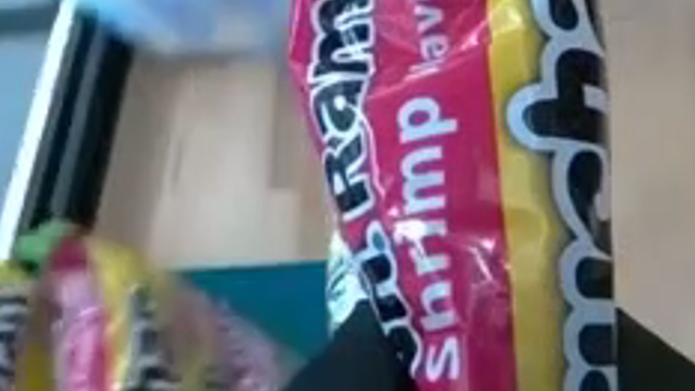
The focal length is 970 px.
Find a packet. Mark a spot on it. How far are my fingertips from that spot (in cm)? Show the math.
Where the fingertips would meet: at (493, 353), depth ≈ 11.0 cm
Packet: at (445, 37), depth ≈ 9.0 cm
Ahead = object depth - fingertip depth = 9.0 - 11.0 = -2.0 cm
Right of the fingertips ≈ -0.6 cm
Down from the fingertips ≈ -3.3 cm
Distance = √(ahead² + right² + down²) = √((-2.0)² + (-0.6)² + (-3.3)²) = 3.9 cm
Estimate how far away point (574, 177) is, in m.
0.09
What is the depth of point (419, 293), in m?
0.09
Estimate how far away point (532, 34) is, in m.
0.09
